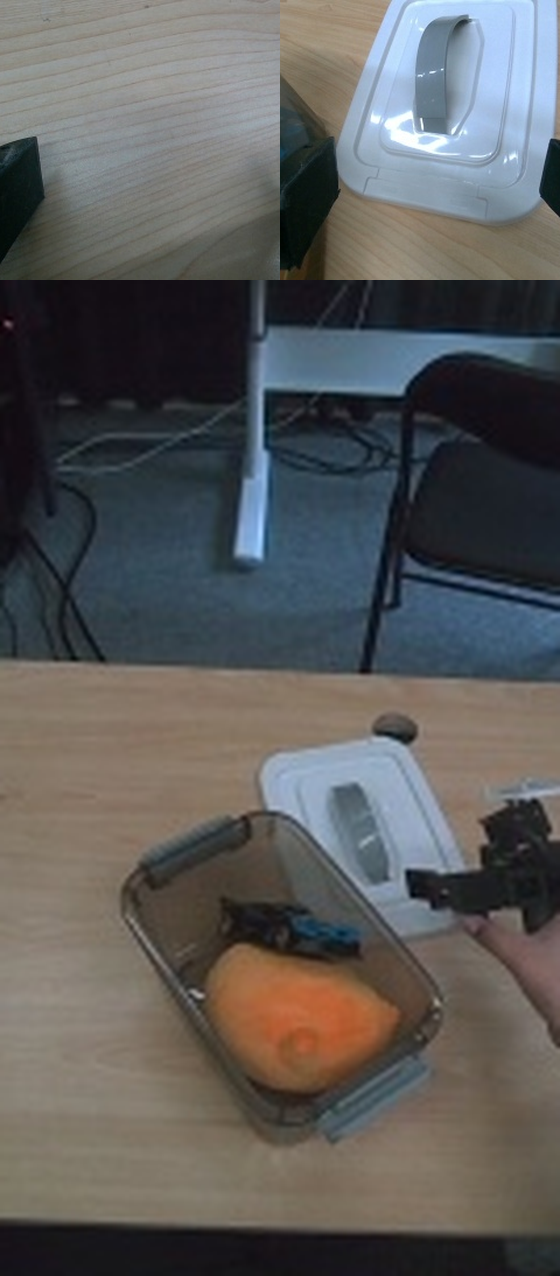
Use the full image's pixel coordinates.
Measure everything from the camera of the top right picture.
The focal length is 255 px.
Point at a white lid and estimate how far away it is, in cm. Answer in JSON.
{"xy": [459, 110], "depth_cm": 21.0}
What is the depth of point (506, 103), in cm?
20.3
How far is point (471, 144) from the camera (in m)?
0.195
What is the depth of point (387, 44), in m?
0.257
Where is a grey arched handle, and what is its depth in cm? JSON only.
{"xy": [441, 70], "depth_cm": 18.5}
